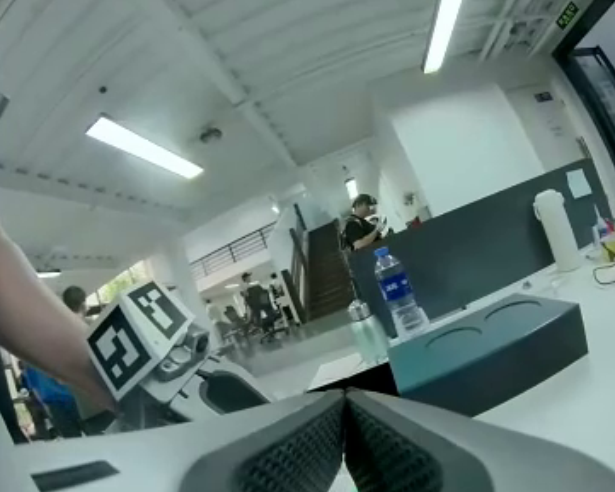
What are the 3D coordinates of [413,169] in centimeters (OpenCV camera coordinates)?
(101.9, -76.8, 234.1)

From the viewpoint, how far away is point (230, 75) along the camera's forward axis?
1888 millimetres

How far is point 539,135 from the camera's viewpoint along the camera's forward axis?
2038 mm

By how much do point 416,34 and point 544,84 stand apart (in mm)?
1807

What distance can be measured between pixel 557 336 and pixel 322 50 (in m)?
2.547

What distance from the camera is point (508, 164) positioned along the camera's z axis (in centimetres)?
209.9

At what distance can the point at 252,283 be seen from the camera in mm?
3858

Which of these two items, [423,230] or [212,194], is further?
[212,194]

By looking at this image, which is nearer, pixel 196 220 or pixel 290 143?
pixel 290 143

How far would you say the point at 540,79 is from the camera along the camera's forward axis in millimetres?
2034

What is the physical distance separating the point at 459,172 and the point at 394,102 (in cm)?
100.2

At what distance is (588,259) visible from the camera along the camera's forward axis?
41.9 centimetres

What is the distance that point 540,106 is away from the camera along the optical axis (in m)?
2.039

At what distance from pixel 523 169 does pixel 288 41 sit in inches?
100.37

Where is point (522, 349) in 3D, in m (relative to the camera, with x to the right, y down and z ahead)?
(0.231, 0.114, 0.210)

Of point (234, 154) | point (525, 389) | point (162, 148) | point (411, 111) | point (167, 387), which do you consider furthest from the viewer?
point (234, 154)

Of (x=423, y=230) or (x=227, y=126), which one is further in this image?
(x=227, y=126)

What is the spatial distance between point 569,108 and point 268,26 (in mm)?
3412

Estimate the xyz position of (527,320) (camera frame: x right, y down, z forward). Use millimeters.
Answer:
(264, 91, 237)

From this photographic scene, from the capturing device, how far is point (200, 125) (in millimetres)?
2396

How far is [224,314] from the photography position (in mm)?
3823

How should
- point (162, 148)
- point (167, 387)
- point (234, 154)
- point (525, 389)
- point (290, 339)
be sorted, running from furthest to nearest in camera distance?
point (290, 339), point (234, 154), point (162, 148), point (525, 389), point (167, 387)

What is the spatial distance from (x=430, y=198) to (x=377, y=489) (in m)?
2.564
